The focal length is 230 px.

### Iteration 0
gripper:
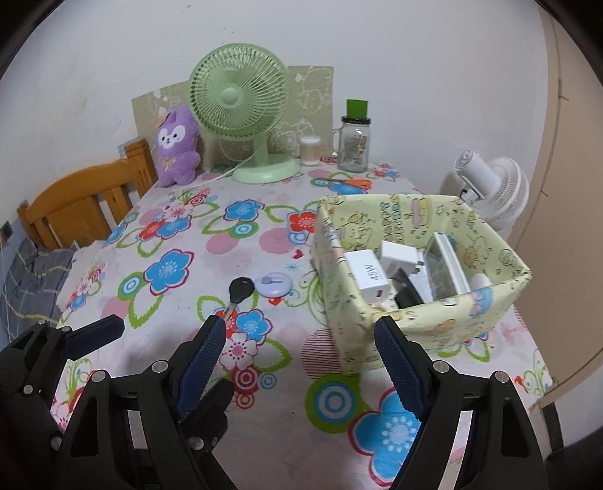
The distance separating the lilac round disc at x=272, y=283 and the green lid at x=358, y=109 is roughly 17 inches.
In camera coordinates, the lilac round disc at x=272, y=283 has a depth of 11 inches.

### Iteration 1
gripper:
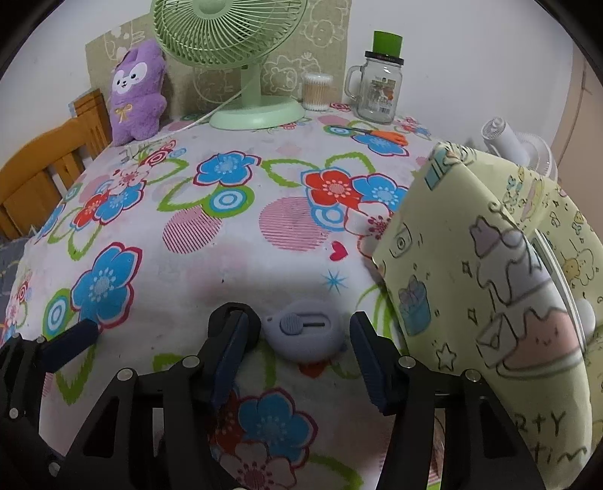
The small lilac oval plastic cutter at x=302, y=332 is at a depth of 5 inches.
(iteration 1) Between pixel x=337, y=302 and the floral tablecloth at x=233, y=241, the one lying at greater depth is the floral tablecloth at x=233, y=241.

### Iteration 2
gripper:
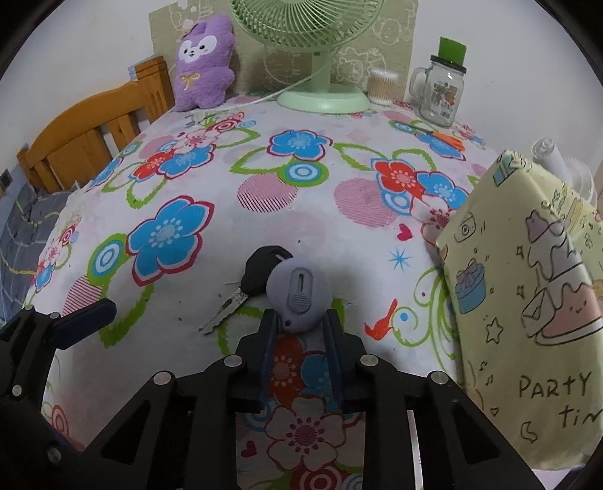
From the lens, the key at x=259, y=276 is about 5 inches away.
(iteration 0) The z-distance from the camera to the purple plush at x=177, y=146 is 20 inches.
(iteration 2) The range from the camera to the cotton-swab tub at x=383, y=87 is 14 inches.
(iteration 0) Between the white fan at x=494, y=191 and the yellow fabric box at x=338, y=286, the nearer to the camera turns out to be the yellow fabric box.
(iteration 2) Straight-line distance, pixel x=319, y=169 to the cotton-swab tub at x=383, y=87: 12 inches.
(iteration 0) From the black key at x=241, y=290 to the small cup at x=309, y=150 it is 17 inches.
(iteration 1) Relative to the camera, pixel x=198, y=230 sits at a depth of 7 inches.
